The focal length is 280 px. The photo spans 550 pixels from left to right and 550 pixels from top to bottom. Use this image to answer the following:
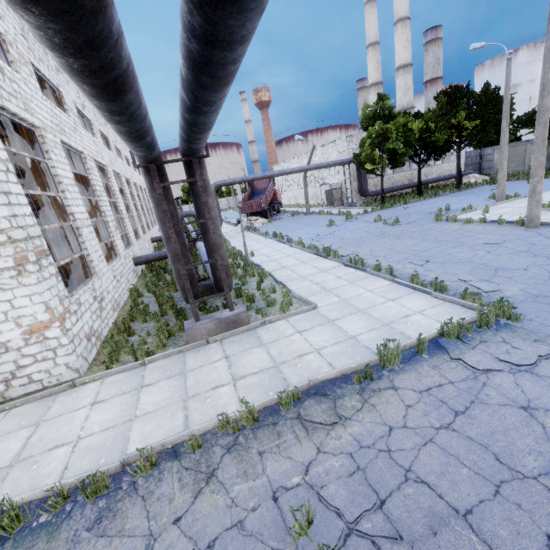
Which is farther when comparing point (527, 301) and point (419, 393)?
point (527, 301)

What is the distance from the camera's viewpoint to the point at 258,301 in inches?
393

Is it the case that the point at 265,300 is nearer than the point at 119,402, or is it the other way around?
the point at 119,402

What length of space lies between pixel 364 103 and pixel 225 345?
2719cm

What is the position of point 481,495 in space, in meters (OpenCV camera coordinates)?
(2.37, 2.53, 3.16)

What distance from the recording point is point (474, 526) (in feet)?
9.55

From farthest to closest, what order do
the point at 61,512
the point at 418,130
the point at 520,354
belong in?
the point at 418,130 → the point at 520,354 → the point at 61,512

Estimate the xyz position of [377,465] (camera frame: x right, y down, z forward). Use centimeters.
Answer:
(138, 256, 369)

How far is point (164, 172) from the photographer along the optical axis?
22.9 feet

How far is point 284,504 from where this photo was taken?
340cm

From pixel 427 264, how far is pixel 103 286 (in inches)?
489

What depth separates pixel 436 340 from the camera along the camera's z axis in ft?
19.0

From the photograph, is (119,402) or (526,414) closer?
(526,414)

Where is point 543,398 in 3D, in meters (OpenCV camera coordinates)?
(4.09, 1.88, 4.19)

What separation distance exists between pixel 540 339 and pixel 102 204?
16.9 m

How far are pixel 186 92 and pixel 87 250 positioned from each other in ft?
30.0

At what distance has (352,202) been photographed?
31.5 metres

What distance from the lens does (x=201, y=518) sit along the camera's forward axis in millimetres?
3463

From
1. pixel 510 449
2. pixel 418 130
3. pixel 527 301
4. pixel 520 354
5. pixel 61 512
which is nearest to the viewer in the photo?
pixel 510 449

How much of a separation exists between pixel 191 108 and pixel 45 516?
5.94 meters

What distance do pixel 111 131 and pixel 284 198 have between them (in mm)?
35207

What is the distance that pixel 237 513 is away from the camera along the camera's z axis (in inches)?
136

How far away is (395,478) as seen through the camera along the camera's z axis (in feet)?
11.5
